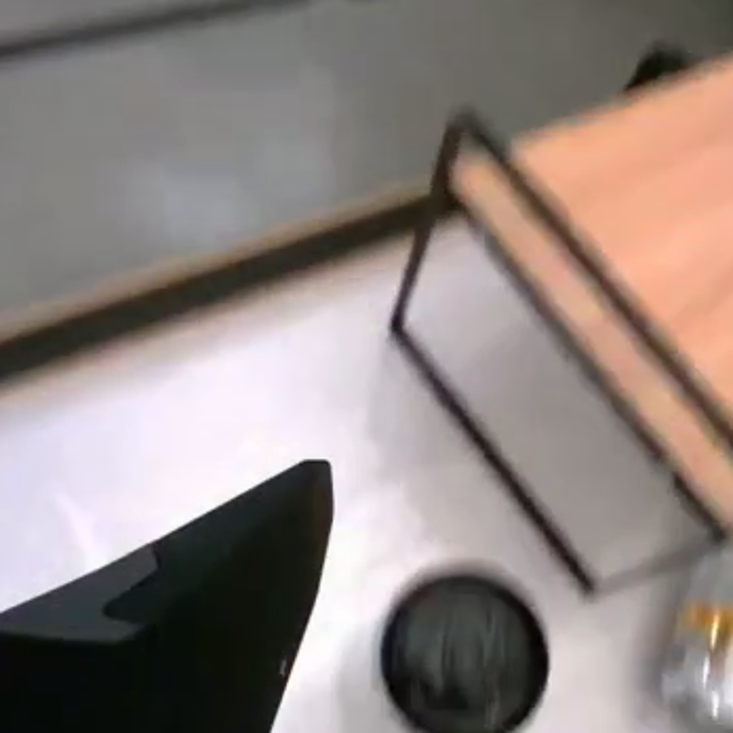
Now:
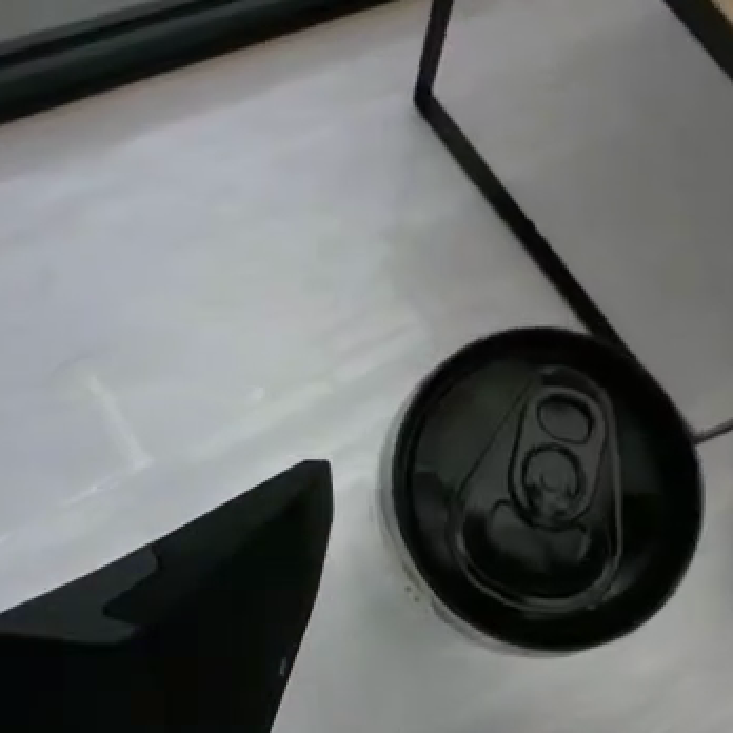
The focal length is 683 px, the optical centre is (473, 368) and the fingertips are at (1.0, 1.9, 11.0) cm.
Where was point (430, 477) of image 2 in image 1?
[401, 648]
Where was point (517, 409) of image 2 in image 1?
[448, 614]
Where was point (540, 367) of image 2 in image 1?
[463, 588]
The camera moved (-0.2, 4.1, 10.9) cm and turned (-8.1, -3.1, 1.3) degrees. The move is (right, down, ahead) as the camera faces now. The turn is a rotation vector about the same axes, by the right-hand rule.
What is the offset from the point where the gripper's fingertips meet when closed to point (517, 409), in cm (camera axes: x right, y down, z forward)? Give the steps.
Match in image 1: (448, 614)
Lens distortion: small
Corrected for the turn = (448, 614) rotated by (8.1, 3.1, -1.3) degrees = (490, 510)
Disparity in y = 510 − 409 = 101 px
Pixels from centre = 510 − 368 = 142 px
Depth = (focal length × move down − pixels from centre × move ahead) ÷ disparity = (683 × 4.1 − 142 × 10.9) ÷ 101 = (2800.3 − 1547.8) ÷ 101 = 1252.5 ÷ 101 = 12.4 cm
Right of the camera = (x − centre x) × depth ÷ focal length = (517 − 473) × 12.4 ÷ 683 = 0.8 cm
Down from the camera = (y − centre y) × depth ÷ focal length = (409 − 368) × 12.4 ÷ 683 = 0.7 cm
From the fingertips = (right, down, depth) − fingertips = (0.8, 0.7, 12.4) − (1.0, 1.9, 11.0) = (-0.2, -1.2, 1.4) cm
Between the fingers? no
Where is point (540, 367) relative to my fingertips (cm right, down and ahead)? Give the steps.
Match in image 1: (463, 588)
Lens distortion: small
Corrected for the turn = (463, 588) rotated by (8.1, 3.1, -1.3) degrees = (503, 485)
Disparity in y = 485 − 367 = 118 px
Pixels from centre = 485 − 368 = 117 px
Depth = (focal length × move down − pixels from centre × move ahead) ÷ disparity = (683 × 4.1 − 117 × 10.9) ÷ 118 = (2800.3 − 1275.3) ÷ 118 = 1525 ÷ 118 = 12.9 cm
Right of the camera = (x − centre x) × depth ÷ focal length = (540 − 473) × 12.9 ÷ 683 = 1.3 cm
Down from the camera = (y − centre y) × depth ÷ focal length = (367 − 368) × 12.9 ÷ 683 = 0.0 cm
From the fingertips = (right, down, depth) − fingertips = (1.3, 0.0, 12.9) − (1.0, 1.9, 11.0) = (0.3, -1.9, 1.9) cm
Between the fingers? no
